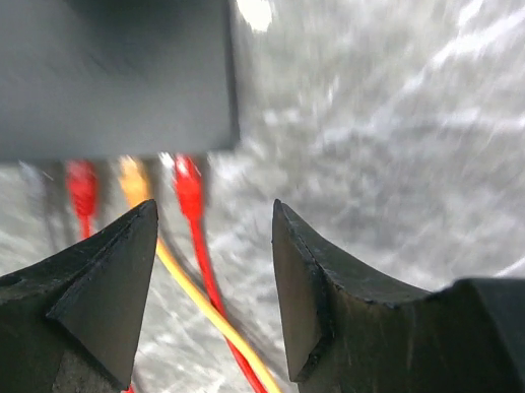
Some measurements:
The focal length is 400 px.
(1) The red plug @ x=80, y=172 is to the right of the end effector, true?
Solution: nope
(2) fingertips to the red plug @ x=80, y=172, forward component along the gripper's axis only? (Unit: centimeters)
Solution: 5.1 cm
